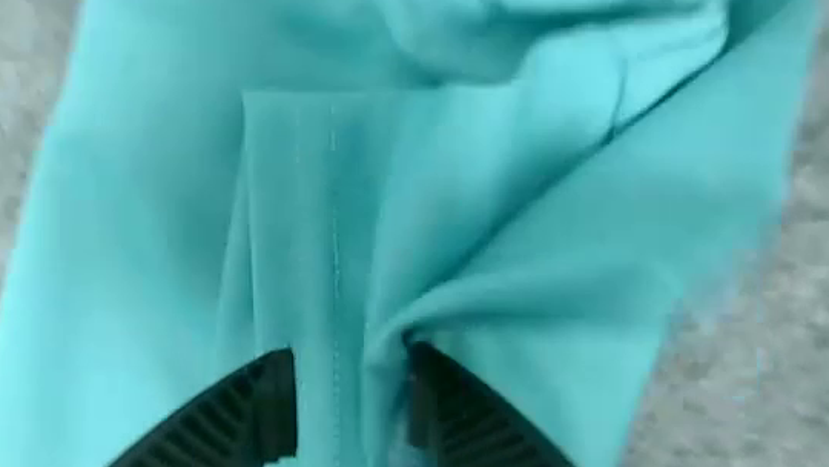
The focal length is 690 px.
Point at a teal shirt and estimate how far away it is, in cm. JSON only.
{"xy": [524, 280], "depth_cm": 12.8}
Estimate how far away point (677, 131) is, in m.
0.124
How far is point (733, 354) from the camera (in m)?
0.140
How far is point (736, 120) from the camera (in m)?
0.123
